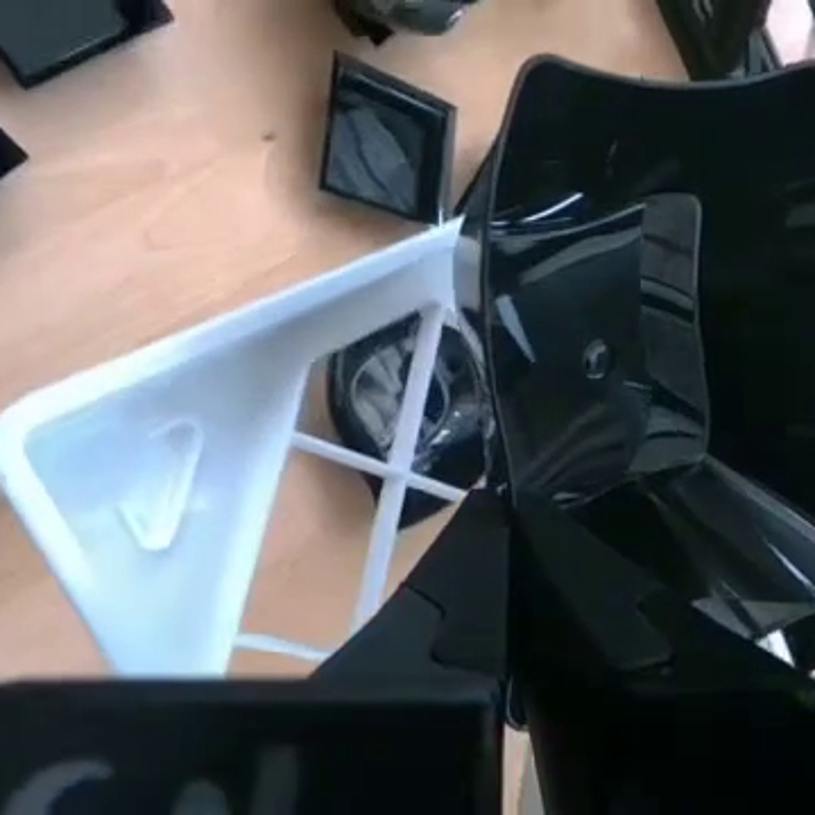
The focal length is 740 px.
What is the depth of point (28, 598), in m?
0.229
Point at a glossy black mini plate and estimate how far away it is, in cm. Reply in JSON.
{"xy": [390, 123], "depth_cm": 32.0}
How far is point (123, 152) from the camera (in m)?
0.261
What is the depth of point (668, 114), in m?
0.124
